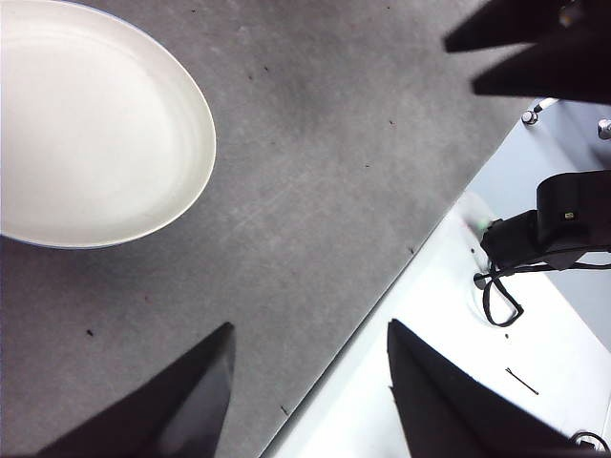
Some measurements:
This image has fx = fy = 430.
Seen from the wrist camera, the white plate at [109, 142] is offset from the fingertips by 15.6 centimeters left.
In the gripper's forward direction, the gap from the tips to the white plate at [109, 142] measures 22.9 centimeters.
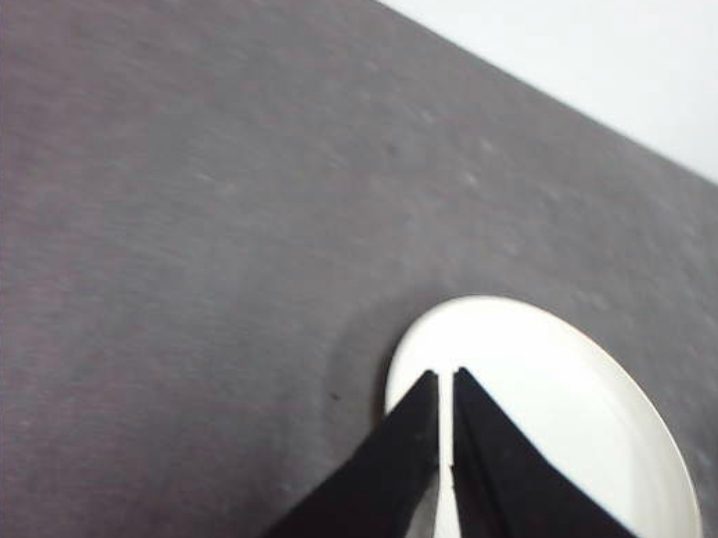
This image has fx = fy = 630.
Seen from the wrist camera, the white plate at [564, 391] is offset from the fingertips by 7.5 centimeters right.
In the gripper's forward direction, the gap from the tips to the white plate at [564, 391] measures 24.3 centimeters.
